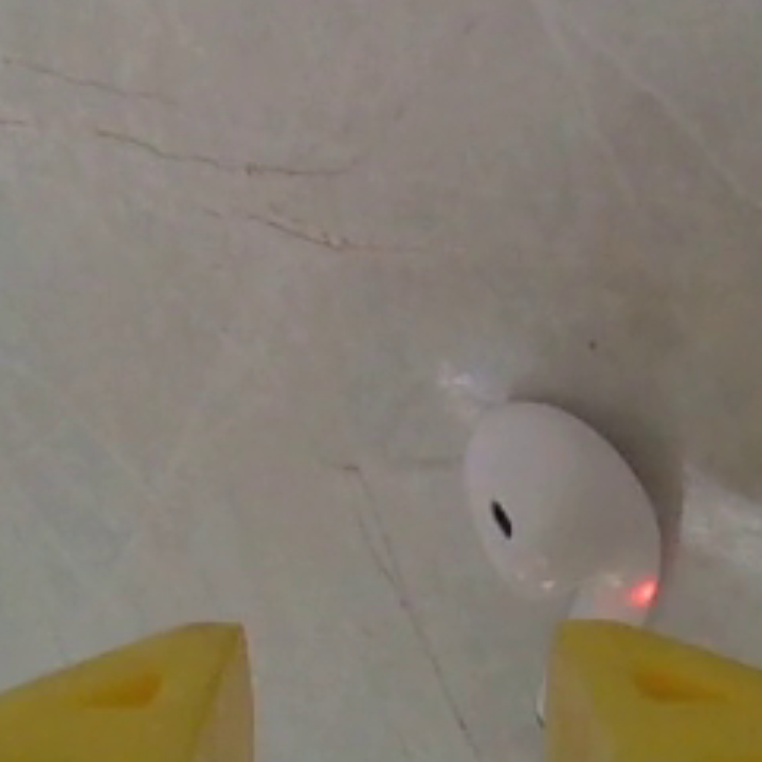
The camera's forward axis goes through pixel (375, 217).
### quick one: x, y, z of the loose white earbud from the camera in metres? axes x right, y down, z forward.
(0.016, 0.026, 0.109)

